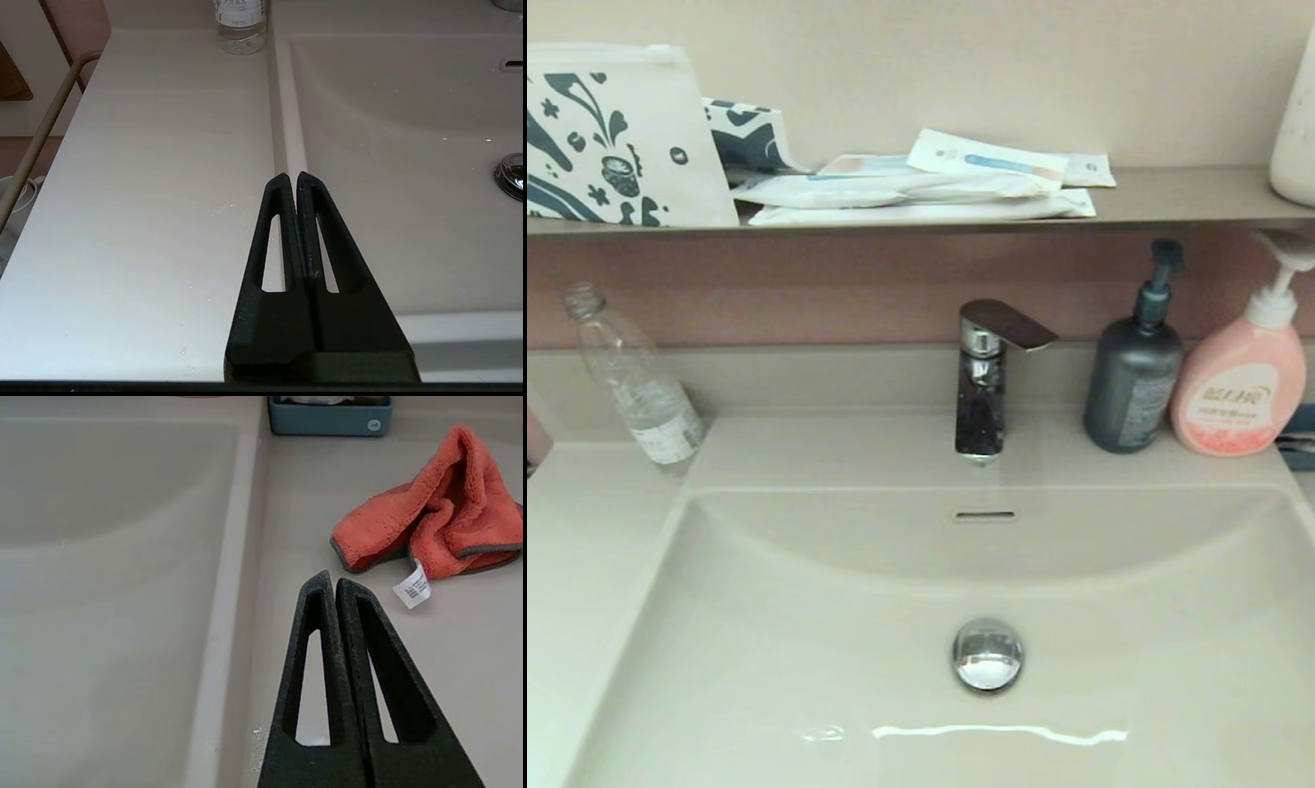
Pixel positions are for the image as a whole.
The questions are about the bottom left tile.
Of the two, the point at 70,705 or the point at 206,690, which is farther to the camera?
the point at 70,705

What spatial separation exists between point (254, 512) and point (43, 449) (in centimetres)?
19.3

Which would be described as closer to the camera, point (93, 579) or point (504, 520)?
point (504, 520)

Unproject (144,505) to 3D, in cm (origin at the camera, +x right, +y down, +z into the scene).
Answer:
(-9.8, -7.3, 43.1)

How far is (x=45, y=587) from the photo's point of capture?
0.45 m

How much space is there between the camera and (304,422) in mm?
432

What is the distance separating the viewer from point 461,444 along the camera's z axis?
31.3cm

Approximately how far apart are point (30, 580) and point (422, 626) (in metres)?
0.34

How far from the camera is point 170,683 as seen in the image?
1.147 ft

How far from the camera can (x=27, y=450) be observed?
1.387ft

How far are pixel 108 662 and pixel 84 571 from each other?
0.10 m

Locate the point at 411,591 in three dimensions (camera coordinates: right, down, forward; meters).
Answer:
(0.101, 0.000, 0.322)

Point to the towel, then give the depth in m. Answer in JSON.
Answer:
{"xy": [442, 514], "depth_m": 0.333}

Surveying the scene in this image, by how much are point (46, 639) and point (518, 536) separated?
1.212 ft

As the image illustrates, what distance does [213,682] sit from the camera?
26.5cm

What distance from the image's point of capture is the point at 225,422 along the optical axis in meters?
0.38

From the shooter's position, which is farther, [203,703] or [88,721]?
[88,721]

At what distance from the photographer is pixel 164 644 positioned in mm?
368
